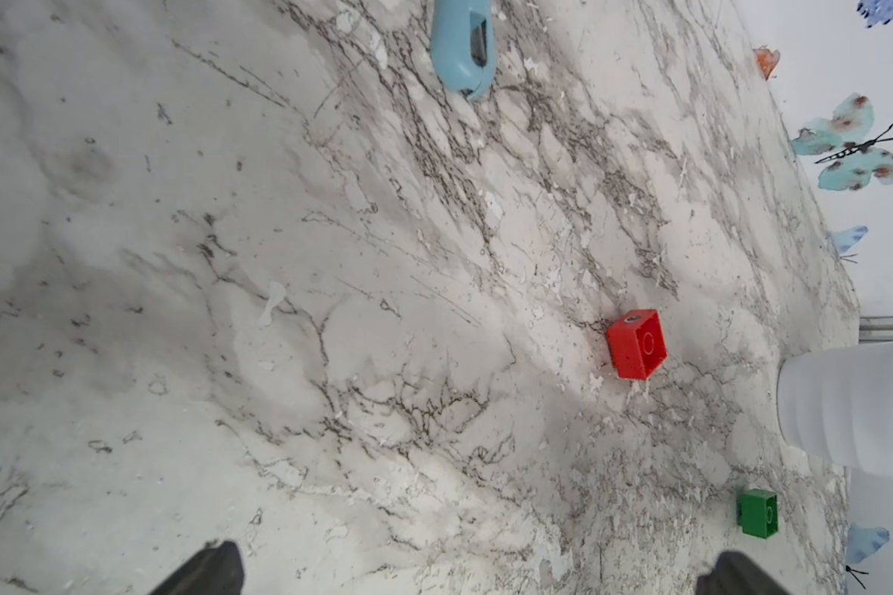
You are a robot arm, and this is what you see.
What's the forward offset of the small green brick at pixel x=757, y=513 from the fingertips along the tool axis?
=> 24.1 centimeters
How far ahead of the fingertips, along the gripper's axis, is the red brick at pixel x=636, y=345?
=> 19.6 centimeters
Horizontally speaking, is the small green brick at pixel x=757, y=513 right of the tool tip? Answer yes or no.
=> yes
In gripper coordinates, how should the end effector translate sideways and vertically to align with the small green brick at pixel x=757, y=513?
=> right 24.9 centimeters, down 27.2 centimeters
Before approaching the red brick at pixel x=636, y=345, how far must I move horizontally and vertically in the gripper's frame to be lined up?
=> right 10.3 centimeters, down 8.2 centimeters
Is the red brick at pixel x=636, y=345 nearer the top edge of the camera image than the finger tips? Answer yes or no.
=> yes
